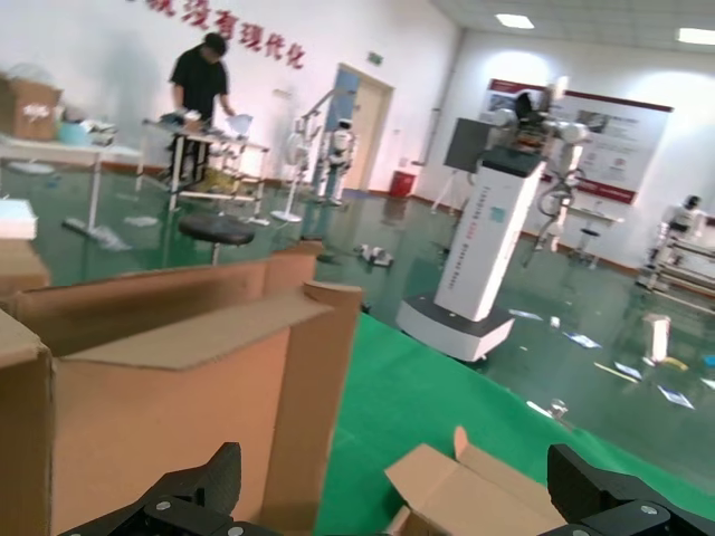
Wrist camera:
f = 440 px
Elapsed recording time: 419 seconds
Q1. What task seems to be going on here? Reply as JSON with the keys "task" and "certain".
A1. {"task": "possibly handling or sorting items with the cardboard boxes in front of the gripper", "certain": false}

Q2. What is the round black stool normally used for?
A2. Sitting on

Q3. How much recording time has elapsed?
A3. 419 seconds

Q4. Tell me how far into the scene the paper box at <480, 497> sits, measured from the camera. (in m) Roughly is fine.
A4. 0.5

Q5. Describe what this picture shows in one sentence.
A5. A tilted view from a gripper shows open cardboard boxes on a green surface, with a white robot, scattered items on a shiny green floor and a person in black standing at a table in the background.

